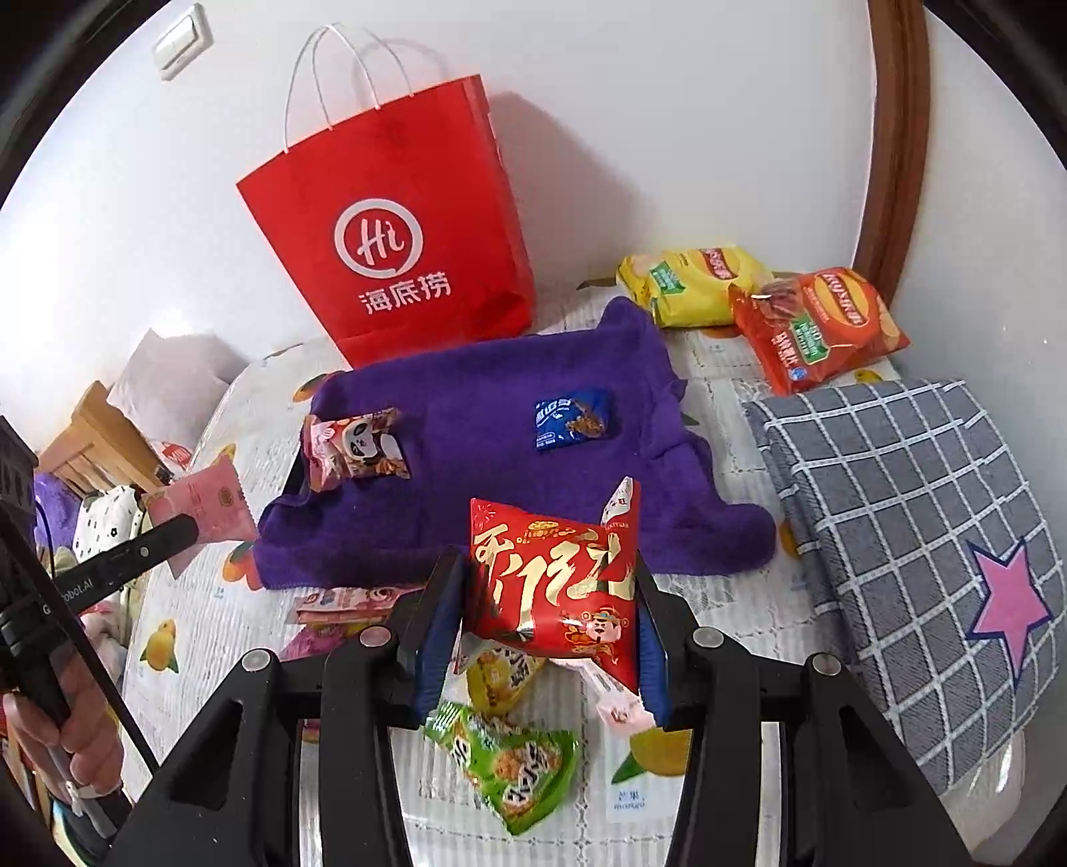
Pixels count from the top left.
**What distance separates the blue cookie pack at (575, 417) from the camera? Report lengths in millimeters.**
314 mm

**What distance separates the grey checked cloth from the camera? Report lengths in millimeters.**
216 mm

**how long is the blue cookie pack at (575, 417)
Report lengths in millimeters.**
60 mm

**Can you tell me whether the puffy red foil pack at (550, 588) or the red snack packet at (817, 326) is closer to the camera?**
The puffy red foil pack

